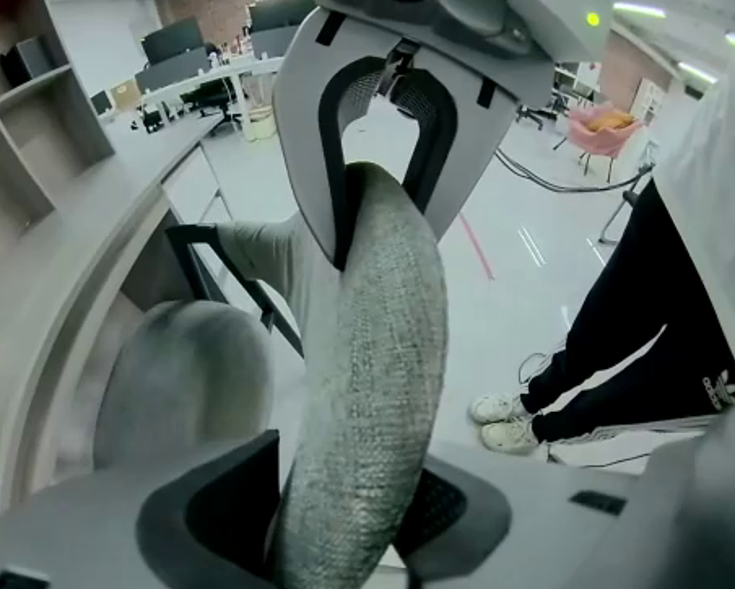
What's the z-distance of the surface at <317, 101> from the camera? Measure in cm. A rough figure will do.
The camera is 8 centimetres from the surface at <317, 101>.

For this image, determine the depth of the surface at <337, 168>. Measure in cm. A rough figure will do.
That's 9 centimetres.

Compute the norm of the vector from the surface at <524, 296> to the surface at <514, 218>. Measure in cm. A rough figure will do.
About 65 centimetres.

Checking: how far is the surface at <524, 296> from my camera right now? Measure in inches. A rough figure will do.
44 inches, roughly.

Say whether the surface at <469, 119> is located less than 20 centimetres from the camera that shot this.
Yes.

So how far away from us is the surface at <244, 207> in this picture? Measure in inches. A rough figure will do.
The surface at <244, 207> sits about 55 inches away.

